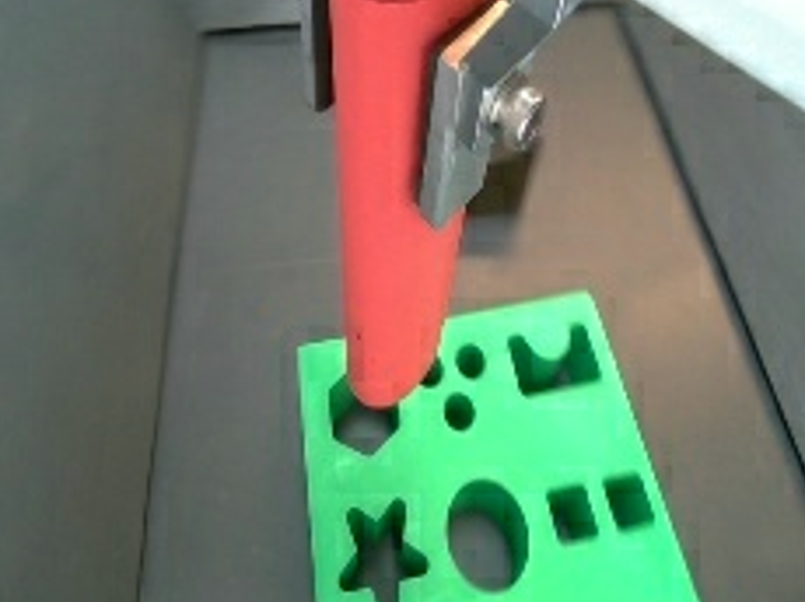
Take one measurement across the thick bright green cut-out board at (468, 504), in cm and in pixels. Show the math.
Physical span ≈ 22.8 cm
Endpoints: (313, 516), (659, 490)
Span in the image = √((659 - 313)² + (516 - 490)²) = 347 px
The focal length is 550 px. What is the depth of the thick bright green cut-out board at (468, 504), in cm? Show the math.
Depth = focal length · physical span / span in the image = 550 · 22.8 / 347 = 36.1 cm
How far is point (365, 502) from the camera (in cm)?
36.0
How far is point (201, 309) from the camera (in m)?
0.484
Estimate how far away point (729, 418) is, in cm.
43.1
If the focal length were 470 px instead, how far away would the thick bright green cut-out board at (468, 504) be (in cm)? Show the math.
Depth = focal length · physical span / span in the image = 470 · 22.8 / 347 = 30.9 cm
